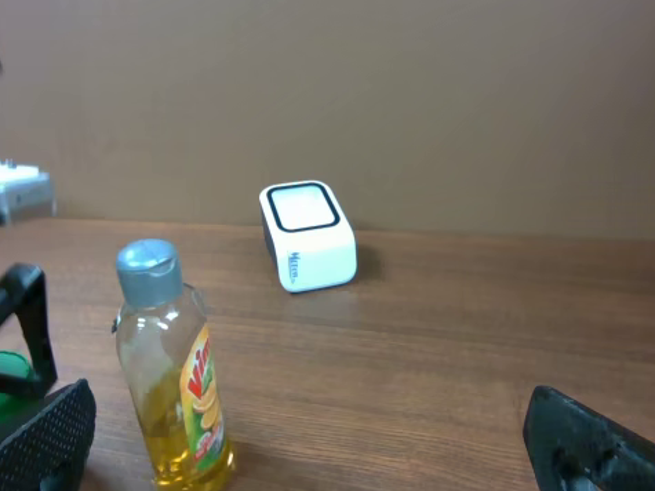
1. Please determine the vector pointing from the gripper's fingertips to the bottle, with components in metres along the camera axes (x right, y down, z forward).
(-0.074, 0.011, 0.132)
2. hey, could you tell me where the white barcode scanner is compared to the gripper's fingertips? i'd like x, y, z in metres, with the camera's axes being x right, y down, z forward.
(-0.003, -0.051, 0.400)
